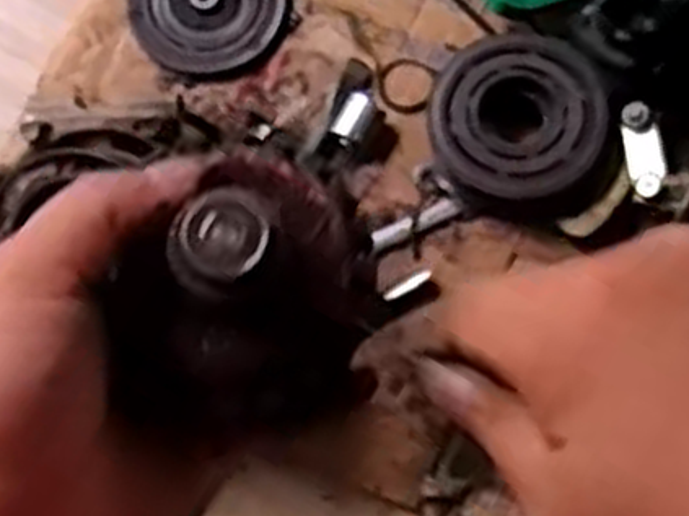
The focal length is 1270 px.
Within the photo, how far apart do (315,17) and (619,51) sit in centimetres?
21.3

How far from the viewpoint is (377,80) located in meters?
0.84

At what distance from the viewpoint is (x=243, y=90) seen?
848mm

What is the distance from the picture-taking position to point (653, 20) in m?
0.76

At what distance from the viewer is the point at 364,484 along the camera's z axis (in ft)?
2.49

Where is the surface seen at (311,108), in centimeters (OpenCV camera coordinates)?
(-2.1, -10.0, 84.3)

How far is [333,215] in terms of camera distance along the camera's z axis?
0.35m

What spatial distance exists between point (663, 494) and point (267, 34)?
2.181 ft

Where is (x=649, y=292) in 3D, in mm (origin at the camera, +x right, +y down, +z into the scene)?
(59, 6, 243)

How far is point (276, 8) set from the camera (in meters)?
0.86

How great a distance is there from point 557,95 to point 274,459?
0.28 m

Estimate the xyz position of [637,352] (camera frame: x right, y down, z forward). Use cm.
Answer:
(5.5, 1.7, 23.7)

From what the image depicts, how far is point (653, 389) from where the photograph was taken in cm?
23.1

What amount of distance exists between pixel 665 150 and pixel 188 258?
0.53m

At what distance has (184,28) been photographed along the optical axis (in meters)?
0.85

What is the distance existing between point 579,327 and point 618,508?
0.04 meters

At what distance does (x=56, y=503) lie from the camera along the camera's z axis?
0.32m
